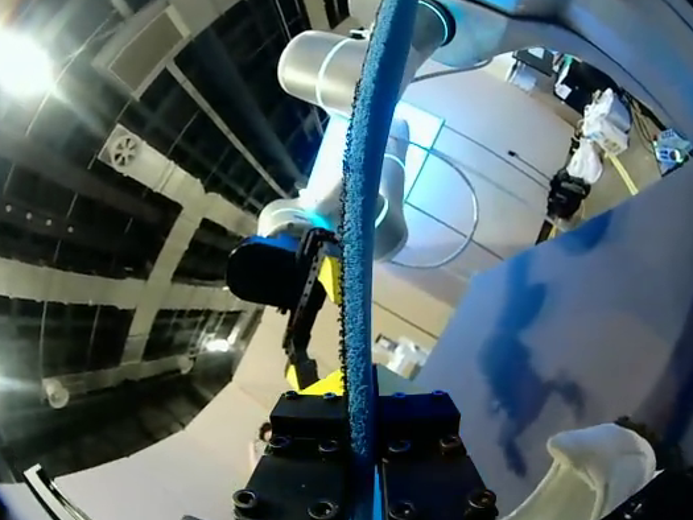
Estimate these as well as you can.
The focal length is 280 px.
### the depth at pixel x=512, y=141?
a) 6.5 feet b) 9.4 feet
a

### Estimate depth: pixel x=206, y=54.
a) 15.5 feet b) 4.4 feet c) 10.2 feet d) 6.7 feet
c

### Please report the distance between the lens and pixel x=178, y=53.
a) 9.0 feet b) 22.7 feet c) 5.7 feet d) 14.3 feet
a

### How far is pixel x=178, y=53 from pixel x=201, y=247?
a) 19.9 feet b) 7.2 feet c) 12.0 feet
c

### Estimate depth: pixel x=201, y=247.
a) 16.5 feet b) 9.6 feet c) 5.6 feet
a

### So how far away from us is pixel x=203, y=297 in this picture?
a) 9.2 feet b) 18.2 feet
b

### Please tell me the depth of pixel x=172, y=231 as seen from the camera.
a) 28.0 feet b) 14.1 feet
b

